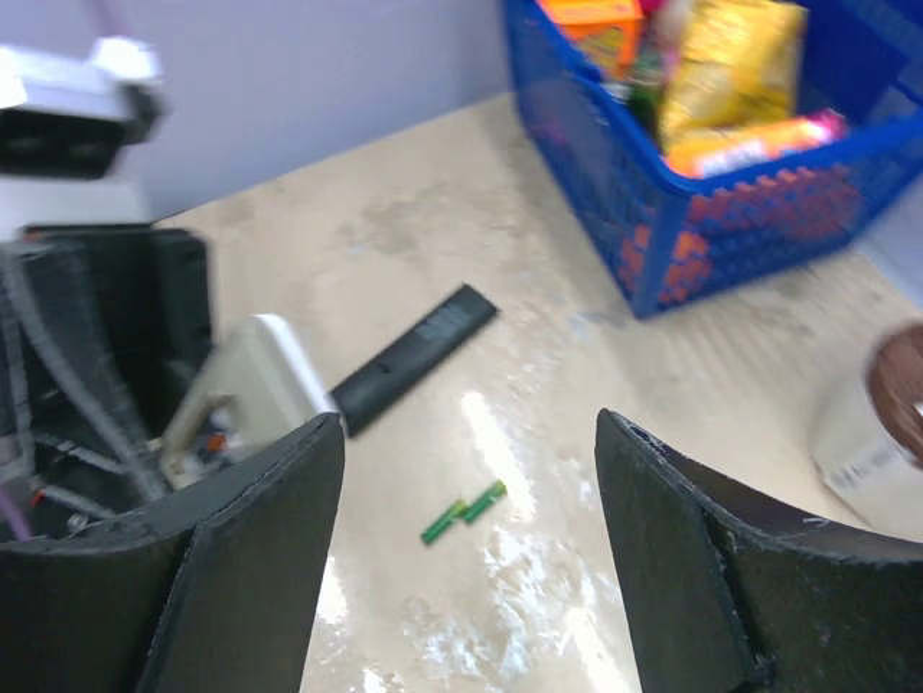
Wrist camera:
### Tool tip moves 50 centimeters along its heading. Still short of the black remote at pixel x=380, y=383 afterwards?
No.

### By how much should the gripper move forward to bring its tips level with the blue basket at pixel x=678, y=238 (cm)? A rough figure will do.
Along the gripper's pointing direction, the blue basket at pixel x=678, y=238 lies ahead of the fingertips by 24 centimeters.

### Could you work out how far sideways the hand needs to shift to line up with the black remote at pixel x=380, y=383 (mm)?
The TCP must translate sideways to align with the black remote at pixel x=380, y=383, by 80 millimeters to the left.

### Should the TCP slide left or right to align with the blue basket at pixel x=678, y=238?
With the gripper as reference, the blue basket at pixel x=678, y=238 sits to the right.

